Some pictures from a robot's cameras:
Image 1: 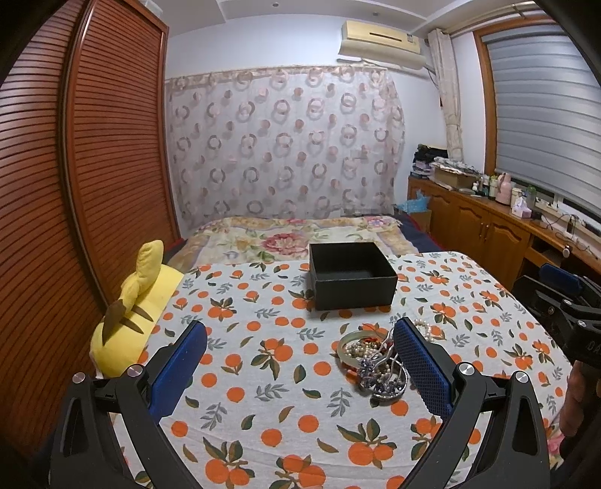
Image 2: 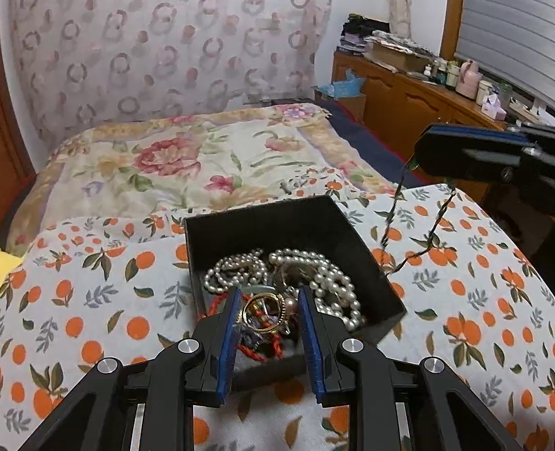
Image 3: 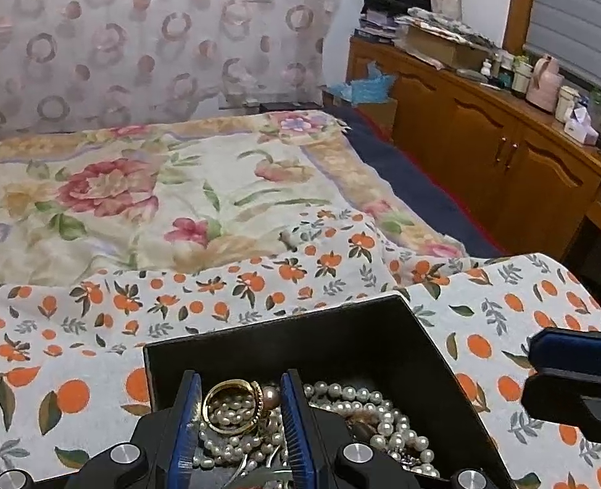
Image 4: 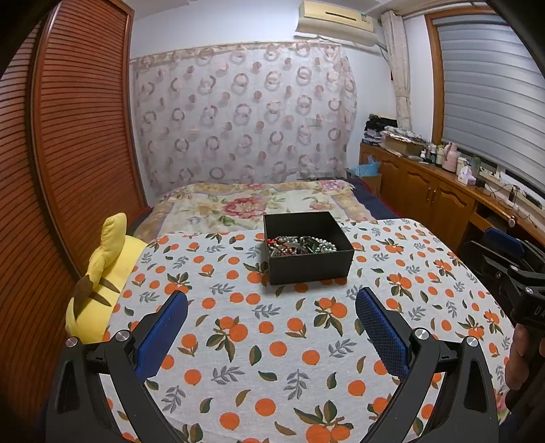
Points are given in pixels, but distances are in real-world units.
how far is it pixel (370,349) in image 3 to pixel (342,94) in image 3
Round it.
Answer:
~1.72 meters
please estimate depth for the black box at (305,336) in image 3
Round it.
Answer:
~0.18 meters
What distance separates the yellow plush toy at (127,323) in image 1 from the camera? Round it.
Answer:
~0.41 meters
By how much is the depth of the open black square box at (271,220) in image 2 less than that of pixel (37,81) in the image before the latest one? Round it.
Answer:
1.10 meters
